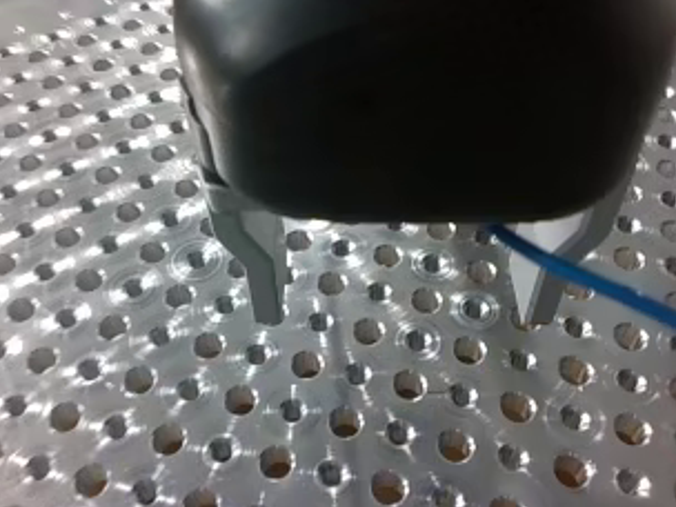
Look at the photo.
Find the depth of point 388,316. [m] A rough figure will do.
That's 0.19 m.
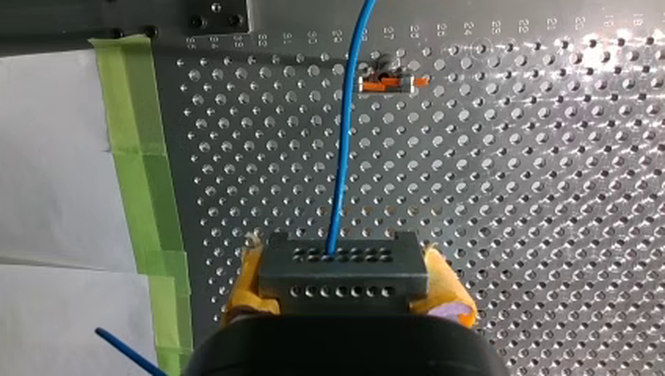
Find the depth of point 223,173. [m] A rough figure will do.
That's 0.42 m.
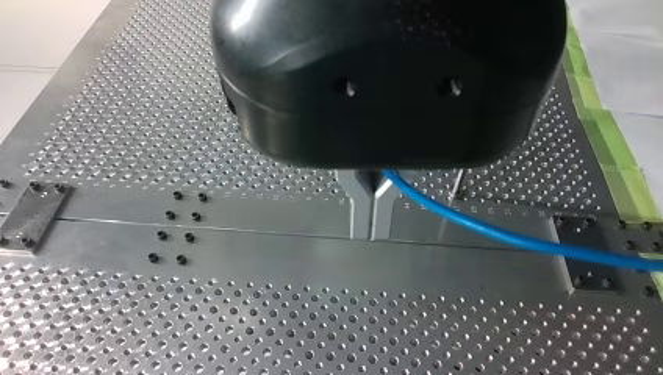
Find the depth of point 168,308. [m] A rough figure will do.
That's 0.48 m.
